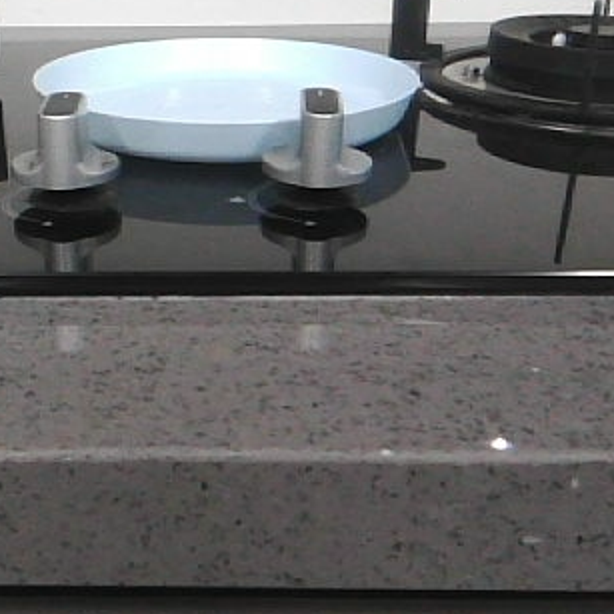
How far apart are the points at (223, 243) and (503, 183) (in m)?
0.241
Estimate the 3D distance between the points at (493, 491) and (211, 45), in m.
0.377
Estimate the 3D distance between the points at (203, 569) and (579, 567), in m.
0.093
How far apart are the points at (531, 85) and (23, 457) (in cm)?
36.7
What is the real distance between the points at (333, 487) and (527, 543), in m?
0.051
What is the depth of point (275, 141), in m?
0.395
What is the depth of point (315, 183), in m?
0.349
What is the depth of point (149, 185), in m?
0.414
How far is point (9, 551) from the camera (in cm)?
24.5
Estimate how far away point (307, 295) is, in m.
0.312
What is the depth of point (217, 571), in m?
0.246
